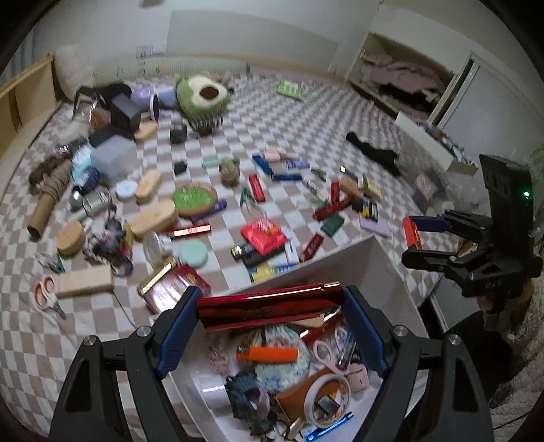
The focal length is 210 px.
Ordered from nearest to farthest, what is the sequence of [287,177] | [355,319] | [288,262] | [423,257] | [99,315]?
[355,319]
[423,257]
[99,315]
[288,262]
[287,177]

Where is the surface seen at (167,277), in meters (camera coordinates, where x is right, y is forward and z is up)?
(-0.150, 0.274, -0.062)

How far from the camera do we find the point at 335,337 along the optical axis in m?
0.286

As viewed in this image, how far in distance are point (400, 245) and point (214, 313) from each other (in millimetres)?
515

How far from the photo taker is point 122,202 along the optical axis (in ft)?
1.151

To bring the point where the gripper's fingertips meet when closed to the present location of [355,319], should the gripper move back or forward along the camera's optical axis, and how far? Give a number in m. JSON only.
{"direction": "back", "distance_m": 0.039}

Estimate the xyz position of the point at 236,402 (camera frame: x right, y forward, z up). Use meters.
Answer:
(-0.040, 0.185, -0.197)

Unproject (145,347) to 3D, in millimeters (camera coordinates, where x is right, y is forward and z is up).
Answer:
(-49, 63, -44)

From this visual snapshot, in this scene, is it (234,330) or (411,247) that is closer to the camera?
(411,247)

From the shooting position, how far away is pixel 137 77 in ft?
2.234

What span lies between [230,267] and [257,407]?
0.221m

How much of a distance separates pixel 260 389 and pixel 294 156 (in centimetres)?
56.0

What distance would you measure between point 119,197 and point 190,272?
9.49 inches

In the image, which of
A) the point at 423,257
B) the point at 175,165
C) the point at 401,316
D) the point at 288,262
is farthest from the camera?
the point at 175,165

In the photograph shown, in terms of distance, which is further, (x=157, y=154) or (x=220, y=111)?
(x=220, y=111)

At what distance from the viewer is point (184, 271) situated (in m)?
0.288

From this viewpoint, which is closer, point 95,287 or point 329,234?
point 95,287

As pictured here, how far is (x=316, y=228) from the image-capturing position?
0.435 meters

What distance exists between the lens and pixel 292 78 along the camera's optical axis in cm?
105.0

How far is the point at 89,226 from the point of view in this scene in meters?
0.290

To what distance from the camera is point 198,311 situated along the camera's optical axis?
10.5 centimetres

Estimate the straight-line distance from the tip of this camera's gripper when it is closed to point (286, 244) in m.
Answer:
0.253

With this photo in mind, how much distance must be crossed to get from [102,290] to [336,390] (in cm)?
39.3

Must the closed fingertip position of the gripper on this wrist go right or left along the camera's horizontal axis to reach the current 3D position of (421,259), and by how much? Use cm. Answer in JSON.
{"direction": "right", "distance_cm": 13.3}

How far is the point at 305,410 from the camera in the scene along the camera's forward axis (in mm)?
203

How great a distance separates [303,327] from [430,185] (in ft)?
2.107

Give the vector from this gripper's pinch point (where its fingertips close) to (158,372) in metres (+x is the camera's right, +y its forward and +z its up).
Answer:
(-0.041, -0.074, -0.016)
